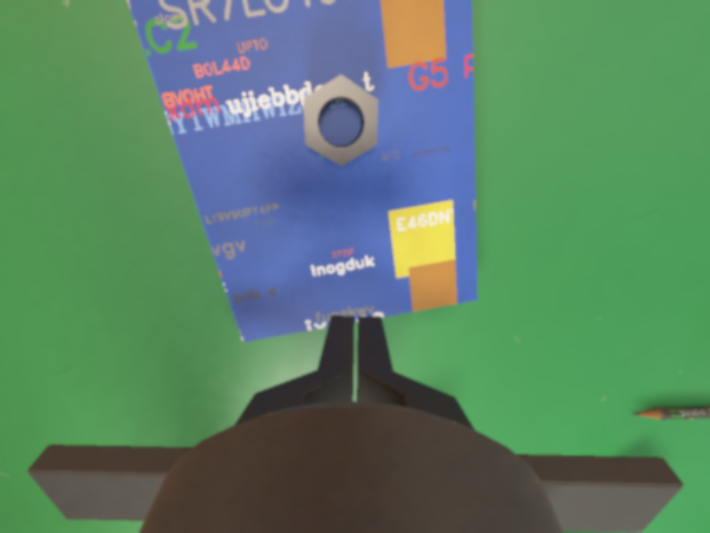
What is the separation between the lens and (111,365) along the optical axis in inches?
8.63

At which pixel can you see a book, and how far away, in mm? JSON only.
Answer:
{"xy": [296, 200], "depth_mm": 178}

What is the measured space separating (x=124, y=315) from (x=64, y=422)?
9.9 centimetres

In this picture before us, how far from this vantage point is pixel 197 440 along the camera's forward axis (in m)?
0.249

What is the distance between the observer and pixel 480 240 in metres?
0.208

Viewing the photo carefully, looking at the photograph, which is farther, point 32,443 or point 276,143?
point 32,443

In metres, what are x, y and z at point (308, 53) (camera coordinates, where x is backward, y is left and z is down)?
(-0.154, 0.021, -0.096)

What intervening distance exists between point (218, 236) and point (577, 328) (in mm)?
242

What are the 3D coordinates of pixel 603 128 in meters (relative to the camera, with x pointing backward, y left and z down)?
(-0.189, -0.137, -0.076)

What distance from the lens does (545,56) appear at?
17.3 centimetres

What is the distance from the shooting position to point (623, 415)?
10.86 inches

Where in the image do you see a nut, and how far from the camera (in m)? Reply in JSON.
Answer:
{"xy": [366, 108], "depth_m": 0.149}

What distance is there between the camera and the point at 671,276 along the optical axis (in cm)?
22.9

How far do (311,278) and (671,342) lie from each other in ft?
0.876

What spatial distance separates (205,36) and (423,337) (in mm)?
202

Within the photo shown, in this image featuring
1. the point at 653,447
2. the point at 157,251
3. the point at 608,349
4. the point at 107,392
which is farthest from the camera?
the point at 653,447

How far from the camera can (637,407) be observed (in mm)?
274

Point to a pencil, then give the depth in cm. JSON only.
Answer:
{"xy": [676, 412], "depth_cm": 26.9}

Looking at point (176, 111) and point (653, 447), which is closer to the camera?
point (176, 111)

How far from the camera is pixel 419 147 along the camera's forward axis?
6.82 inches
